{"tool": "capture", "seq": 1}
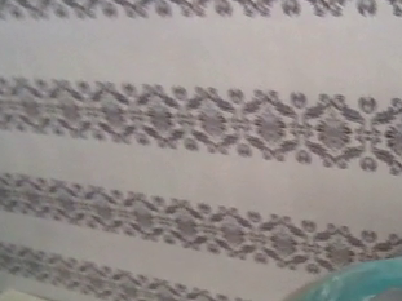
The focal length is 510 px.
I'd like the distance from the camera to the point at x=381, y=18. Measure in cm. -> approximately 36.4 centimeters
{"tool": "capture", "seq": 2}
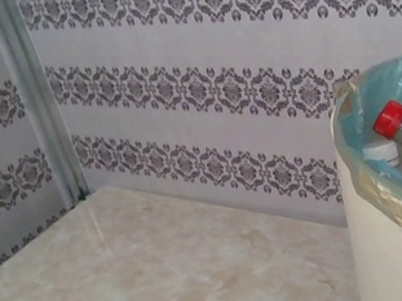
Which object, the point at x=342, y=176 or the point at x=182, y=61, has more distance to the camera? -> the point at x=182, y=61
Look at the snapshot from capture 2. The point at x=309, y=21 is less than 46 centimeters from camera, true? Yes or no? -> no
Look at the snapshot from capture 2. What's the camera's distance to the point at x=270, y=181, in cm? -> approximately 77.0 centimeters
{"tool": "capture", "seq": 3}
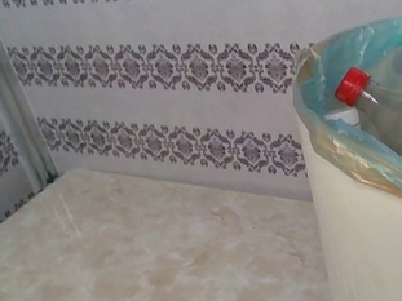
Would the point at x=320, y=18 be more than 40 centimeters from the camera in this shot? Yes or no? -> yes
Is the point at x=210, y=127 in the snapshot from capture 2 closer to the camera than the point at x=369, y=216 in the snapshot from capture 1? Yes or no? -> no
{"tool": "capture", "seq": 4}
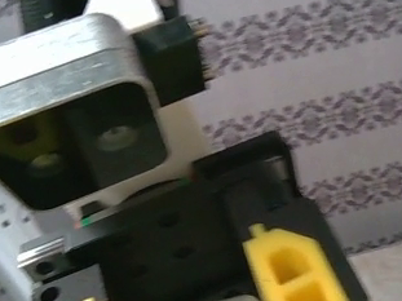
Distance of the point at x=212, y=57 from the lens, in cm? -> approximately 69.4 centimeters
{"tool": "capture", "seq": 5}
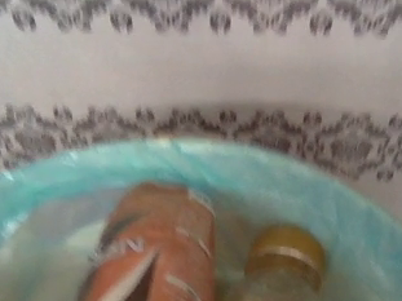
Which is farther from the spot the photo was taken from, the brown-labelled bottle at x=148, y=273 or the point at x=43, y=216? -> the point at x=43, y=216
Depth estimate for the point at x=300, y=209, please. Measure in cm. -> approximately 24.1 centimeters
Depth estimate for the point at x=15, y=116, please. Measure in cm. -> approximately 38.8 centimeters
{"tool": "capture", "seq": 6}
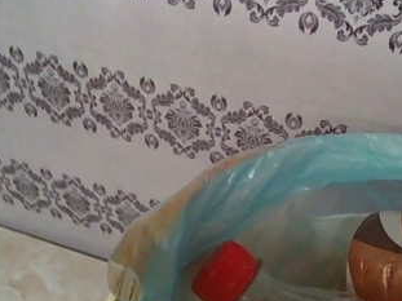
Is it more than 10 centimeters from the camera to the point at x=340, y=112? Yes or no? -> yes
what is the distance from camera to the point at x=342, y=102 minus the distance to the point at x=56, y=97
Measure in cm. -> approximately -10.7 centimeters
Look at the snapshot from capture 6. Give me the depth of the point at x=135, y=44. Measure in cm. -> approximately 39.4 centimeters
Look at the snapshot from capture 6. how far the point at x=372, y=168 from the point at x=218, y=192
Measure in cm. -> approximately 8.4 centimeters
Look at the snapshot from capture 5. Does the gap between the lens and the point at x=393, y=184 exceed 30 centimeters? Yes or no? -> yes
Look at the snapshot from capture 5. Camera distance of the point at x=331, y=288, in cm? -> approximately 24.9 centimeters
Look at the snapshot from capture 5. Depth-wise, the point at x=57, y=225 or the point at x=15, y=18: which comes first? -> the point at x=57, y=225
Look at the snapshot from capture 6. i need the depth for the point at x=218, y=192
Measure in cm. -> approximately 22.1 centimeters
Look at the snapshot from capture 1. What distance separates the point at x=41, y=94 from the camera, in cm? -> approximately 59.2 centimeters
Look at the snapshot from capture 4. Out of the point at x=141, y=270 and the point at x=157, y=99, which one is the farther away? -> the point at x=141, y=270
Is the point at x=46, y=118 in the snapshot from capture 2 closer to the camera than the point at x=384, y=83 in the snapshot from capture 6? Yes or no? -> no
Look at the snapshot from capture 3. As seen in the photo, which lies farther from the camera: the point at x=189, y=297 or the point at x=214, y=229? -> the point at x=214, y=229
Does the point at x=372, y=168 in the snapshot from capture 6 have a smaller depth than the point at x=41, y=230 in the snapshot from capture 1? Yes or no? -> yes
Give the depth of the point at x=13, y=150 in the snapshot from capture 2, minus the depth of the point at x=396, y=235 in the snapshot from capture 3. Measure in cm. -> 64.6 centimeters
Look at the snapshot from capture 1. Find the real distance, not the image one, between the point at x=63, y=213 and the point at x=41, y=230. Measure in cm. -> approximately 6.8 centimeters
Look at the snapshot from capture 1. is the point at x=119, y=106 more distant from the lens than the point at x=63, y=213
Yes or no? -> no
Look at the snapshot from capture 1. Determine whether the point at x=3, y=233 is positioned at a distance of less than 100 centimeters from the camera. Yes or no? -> yes
